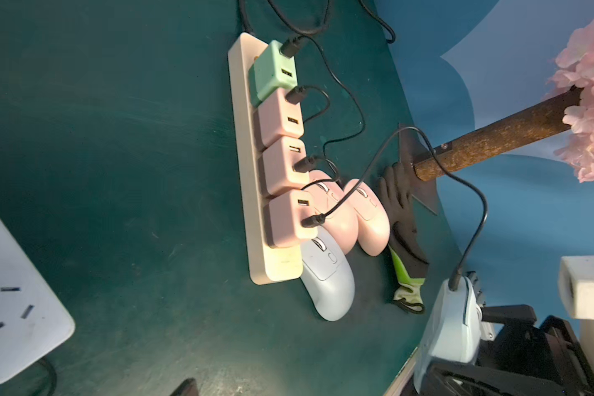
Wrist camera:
How far forward along the gripper's axis does the pink chargers at (282, 167) sit relative to the gripper's fingertips? No need to be exact.
165 millimeters
How far left/right must the TCP travel to sit in line with the pink chargers at (282, 167)? No need to be exact.
23 millimeters left
vertical offset, wrist-cam image, gripper line to the pink chargers at (282, 167)
No need to be exact.
20 millimeters up
